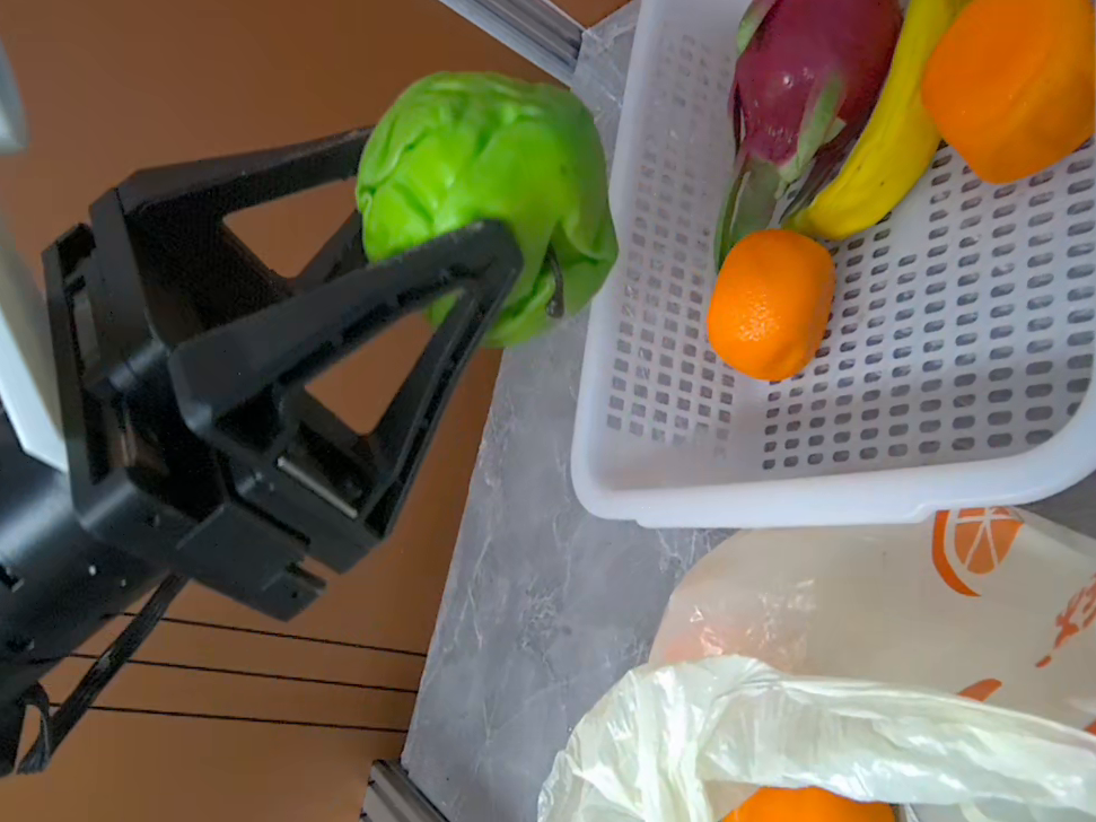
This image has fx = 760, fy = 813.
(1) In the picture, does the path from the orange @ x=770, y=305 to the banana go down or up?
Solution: up
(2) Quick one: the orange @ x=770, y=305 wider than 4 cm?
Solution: Yes.
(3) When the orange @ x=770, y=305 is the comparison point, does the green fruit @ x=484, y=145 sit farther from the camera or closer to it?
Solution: closer
